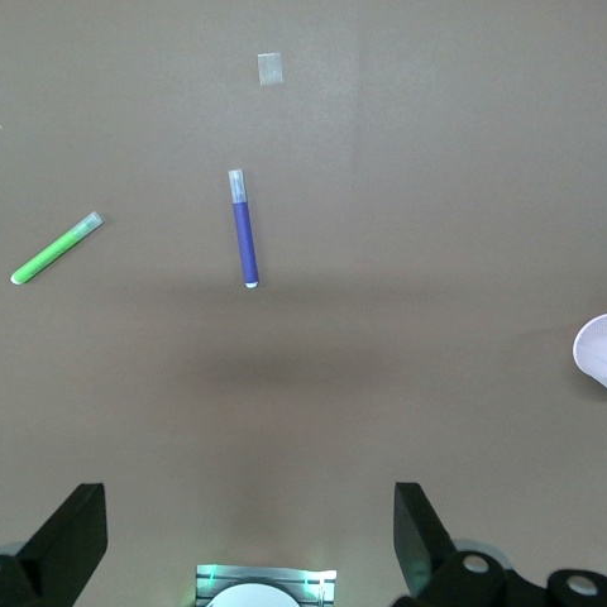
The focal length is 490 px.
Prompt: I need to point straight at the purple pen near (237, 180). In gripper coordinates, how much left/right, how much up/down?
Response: Left 3.9 cm, up 16.9 cm.

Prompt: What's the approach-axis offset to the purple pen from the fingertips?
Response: 38.4 cm.

